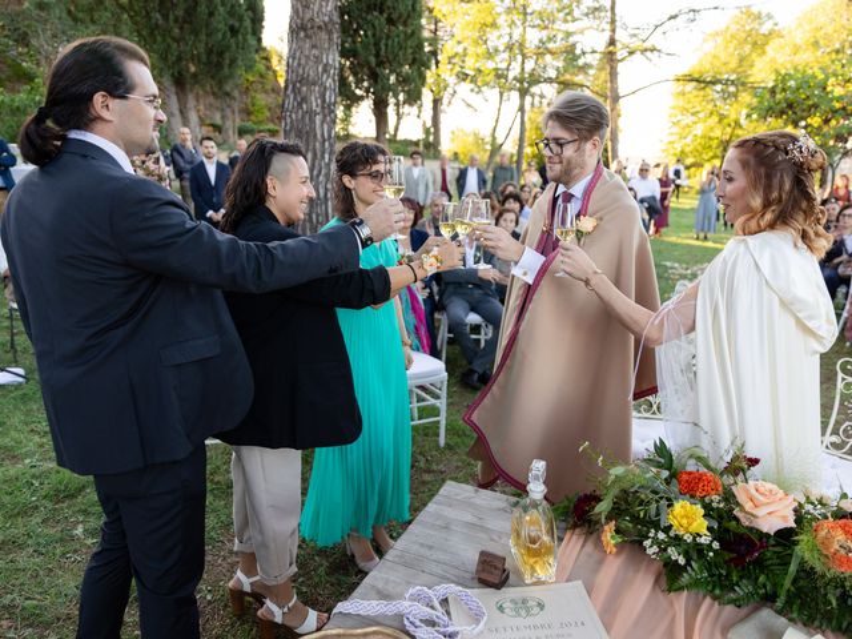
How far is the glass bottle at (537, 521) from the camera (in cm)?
166.9
